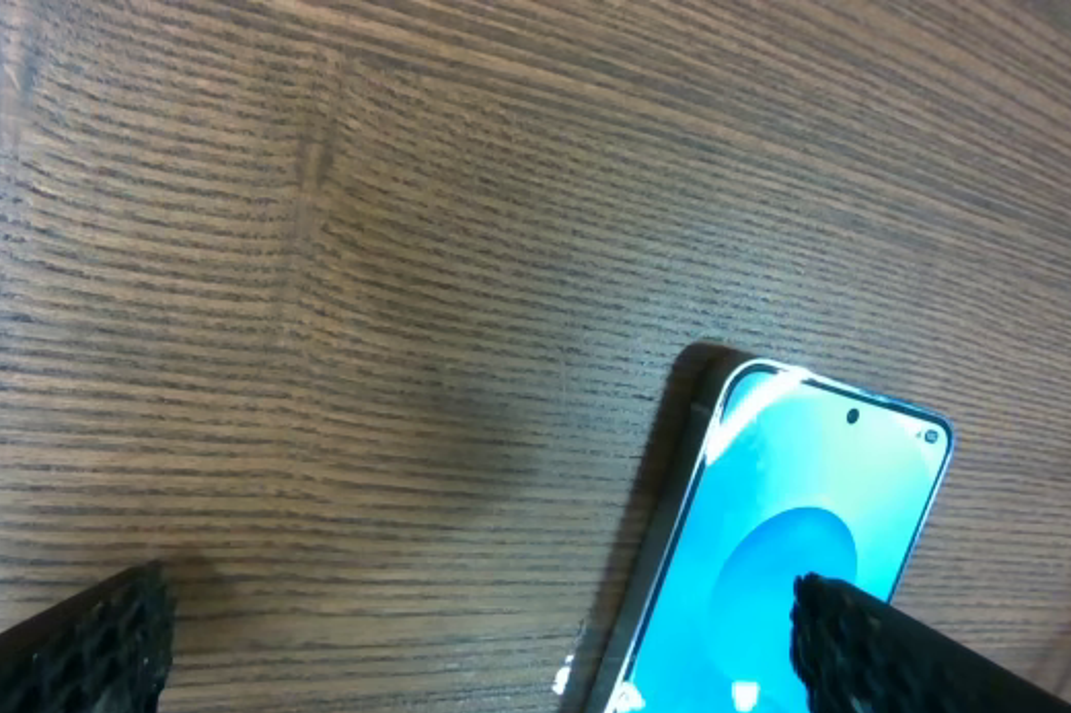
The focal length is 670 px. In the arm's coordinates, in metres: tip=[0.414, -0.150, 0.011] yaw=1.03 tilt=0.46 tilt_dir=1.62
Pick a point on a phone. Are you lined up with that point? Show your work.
Phone: at (810, 459)
Spot straight below the gripper: (440, 541)
Offset right in the image ≈ 0.077 m
Offset up in the image ≈ 0.008 m
Image right, in the arm's axes = (cos(yaw), sin(yaw)) = (cos(1.03), sin(1.03)) = (0.515, 0.857)
Image up, in the arm's axes = (-sin(yaw), cos(yaw)) = (-0.857, 0.515)
Move = offset right × image right + offset up × image up = 0.077 × (0.515, 0.857) + 0.008 × (-0.857, 0.515) = (0.033, 0.070) m
Target = tip + move = (0.414, -0.150) + (0.033, 0.070) = (0.447, -0.080) m
Length of the move = √(0.033² + 0.070²) = 0.077 m
Lined up (within 0.02 m)? 0.077 ≥ 0.02, so no
